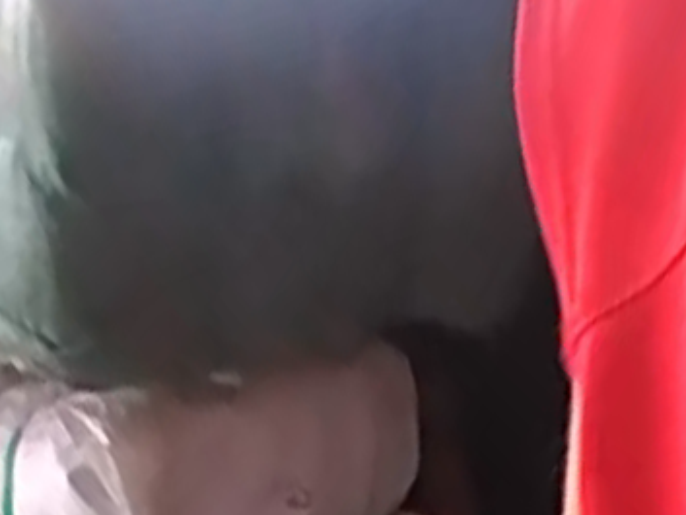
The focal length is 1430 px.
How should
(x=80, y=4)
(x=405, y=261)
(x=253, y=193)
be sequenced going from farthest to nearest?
1. (x=405, y=261)
2. (x=253, y=193)
3. (x=80, y=4)

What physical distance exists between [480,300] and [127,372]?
1.372ft

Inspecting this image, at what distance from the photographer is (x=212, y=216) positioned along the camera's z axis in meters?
1.275

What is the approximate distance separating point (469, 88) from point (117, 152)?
0.413 m

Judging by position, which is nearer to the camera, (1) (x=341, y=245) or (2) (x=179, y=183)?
(2) (x=179, y=183)

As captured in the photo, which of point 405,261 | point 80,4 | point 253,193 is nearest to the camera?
point 80,4

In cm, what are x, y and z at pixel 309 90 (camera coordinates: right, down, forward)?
(-3.1, -15.3, 132.7)

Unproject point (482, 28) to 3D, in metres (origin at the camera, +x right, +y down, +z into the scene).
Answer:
(0.140, -0.230, 1.472)

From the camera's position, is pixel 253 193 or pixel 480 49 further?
pixel 480 49

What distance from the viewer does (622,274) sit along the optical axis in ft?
1.014

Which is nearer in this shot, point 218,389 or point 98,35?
point 98,35

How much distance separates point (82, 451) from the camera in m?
1.297

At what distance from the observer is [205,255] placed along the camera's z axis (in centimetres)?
127.9

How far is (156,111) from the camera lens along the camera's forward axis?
1225mm

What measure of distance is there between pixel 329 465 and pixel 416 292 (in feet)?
0.647

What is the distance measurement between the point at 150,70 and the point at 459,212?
1.309ft

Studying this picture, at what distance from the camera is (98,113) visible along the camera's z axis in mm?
1197

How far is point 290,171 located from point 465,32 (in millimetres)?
263

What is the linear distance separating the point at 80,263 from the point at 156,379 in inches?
5.76

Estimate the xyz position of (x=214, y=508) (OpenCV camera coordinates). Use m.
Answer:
(-0.120, 0.236, 1.332)

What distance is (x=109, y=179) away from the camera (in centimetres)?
121.3

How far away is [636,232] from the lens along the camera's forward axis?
0.304 meters

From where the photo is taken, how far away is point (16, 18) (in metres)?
1.202
